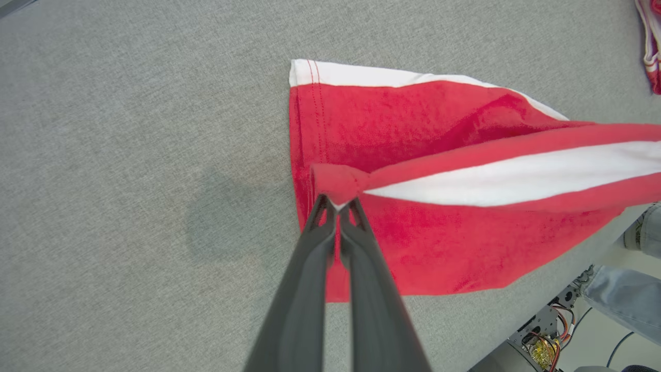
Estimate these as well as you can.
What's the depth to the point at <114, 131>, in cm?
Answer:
Roughly 16.6 cm from the viewpoint.
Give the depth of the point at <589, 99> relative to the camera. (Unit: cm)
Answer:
25.3 cm or so.
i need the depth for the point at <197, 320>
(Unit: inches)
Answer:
That's 7.3 in.
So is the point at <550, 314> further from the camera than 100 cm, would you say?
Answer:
No.
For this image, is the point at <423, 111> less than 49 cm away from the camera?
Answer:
Yes.
